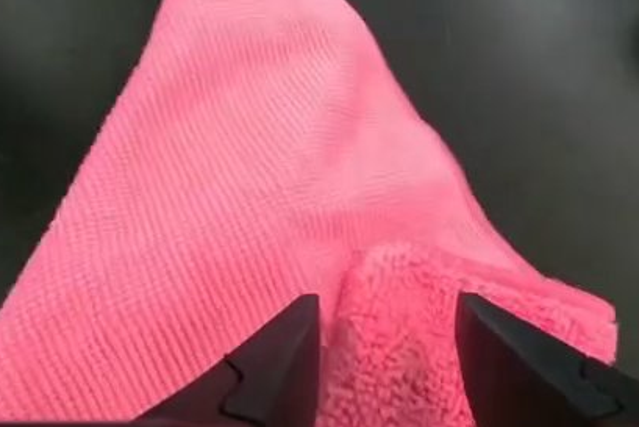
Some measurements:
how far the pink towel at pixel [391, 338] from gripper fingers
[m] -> The pink towel at pixel [391, 338] is located 0.009 metres from the end effector's fingertips.
